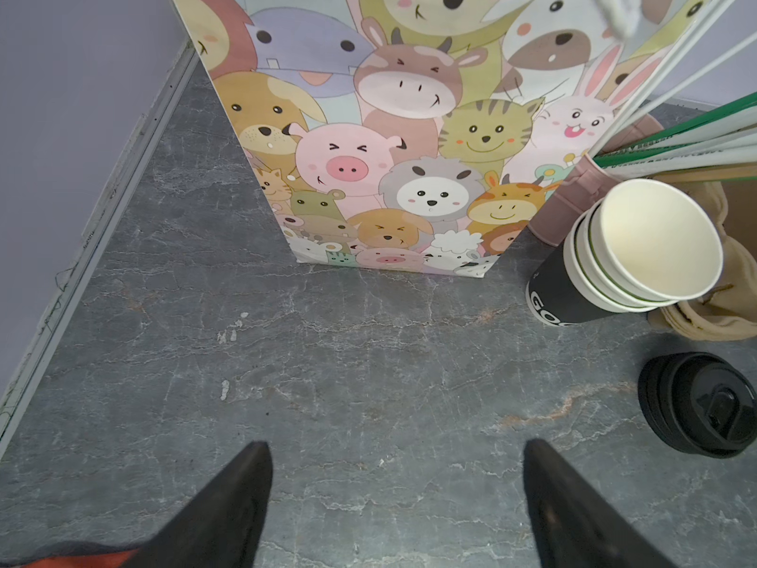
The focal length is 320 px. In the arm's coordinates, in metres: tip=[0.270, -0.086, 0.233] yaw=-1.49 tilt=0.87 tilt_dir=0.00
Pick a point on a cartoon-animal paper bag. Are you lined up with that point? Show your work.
Cartoon-animal paper bag: pixel (388, 147)
Where the gripper would land if lowered straight down: (365, 436)
Error right in the image ≈ 0.005 m
Error up in the image ≈ 0.154 m
Image right, in the arm's axes = (cos(yaw), sin(yaw)) = (cos(-1.49), sin(-1.49)) = (0.081, -0.997)
Image up, in the arm's axes = (-sin(yaw), cos(yaw)) = (0.997, 0.081)
Move = error right × image right + error up × image up = 0.005 × (0.081, -0.997) + 0.154 × (0.997, 0.081) = (0.154, 0.007) m
New position = tip + move = (0.270, -0.086) + (0.154, 0.007) = (0.424, -0.079) m
Length of the move = √(0.154² + 0.007²) = 0.154 m
Lined up (within 0.02 m)? 0.154 ≥ 0.02, so no
